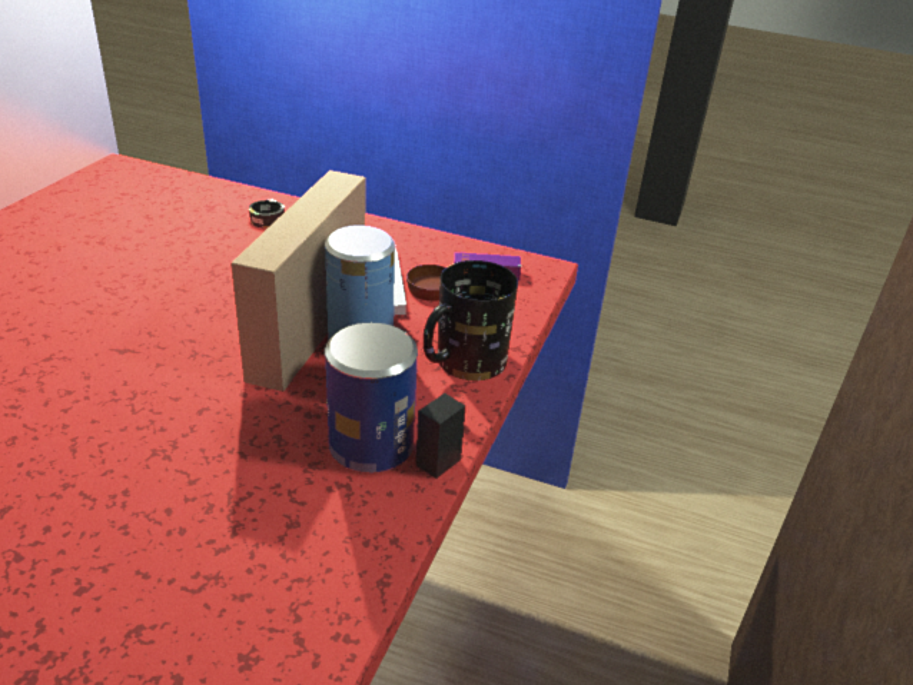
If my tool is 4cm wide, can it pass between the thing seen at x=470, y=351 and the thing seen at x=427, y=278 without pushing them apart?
Yes
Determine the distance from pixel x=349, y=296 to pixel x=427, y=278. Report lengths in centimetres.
About 20cm
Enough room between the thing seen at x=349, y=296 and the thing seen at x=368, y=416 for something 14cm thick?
No
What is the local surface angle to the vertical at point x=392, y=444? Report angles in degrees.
About 0 deg
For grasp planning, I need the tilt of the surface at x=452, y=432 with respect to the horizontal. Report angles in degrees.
About 90 deg
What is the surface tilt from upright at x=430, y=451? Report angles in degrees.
About 0 deg
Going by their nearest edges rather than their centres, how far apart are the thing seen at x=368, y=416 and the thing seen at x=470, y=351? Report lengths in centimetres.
About 6cm
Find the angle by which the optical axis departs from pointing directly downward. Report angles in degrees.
About 55 deg
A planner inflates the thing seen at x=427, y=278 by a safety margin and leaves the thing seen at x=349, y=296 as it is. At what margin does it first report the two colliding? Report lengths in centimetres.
About 7cm
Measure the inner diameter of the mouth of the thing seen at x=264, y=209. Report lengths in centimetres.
About 4cm
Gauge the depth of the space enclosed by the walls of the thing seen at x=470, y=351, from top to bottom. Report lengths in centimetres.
About 9cm
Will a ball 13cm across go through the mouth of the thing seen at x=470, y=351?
No
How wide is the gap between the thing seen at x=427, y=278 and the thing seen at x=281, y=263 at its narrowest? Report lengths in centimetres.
About 5cm
